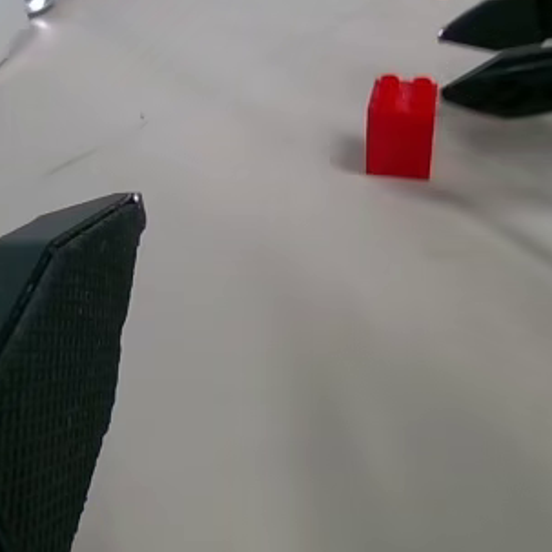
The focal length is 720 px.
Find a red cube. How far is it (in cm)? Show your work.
Location: (399, 126)
Edge pixels: (394, 178), (404, 78)
Size in the image = sqrt((404 - 394)^2 + (178 - 78)^2) = 100 px
True size ≈ 4.6 cm
Depth = focal length * true size / size in the image = 720 * 4.6 / 100 = 33.1 cm
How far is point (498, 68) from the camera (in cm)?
31.8
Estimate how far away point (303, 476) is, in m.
0.210
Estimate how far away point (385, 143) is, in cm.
32.4
